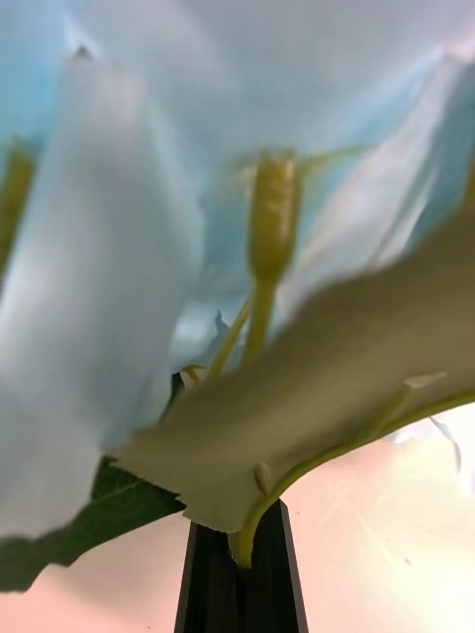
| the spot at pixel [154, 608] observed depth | 5.0 in. |
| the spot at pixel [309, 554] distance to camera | 5.0 in. |
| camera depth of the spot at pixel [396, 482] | 5.0 in. |
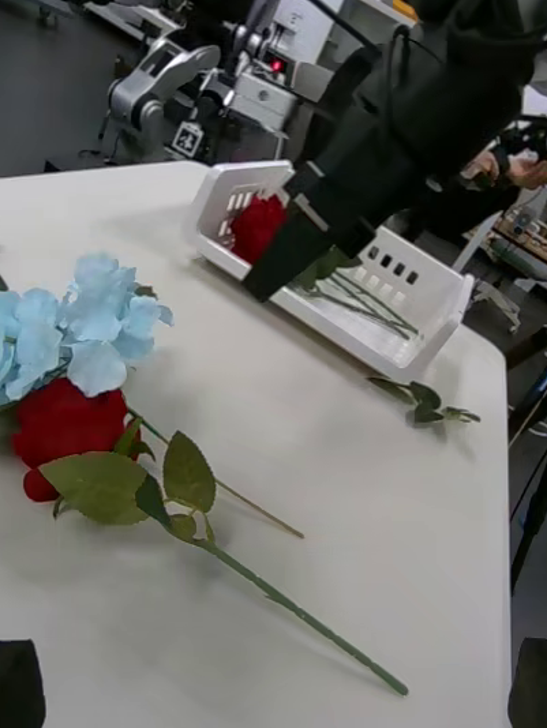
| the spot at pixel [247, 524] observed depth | 16.1 in. |
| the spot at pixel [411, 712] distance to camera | 13.3 in. |
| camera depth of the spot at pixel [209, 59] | 81.6 in. |
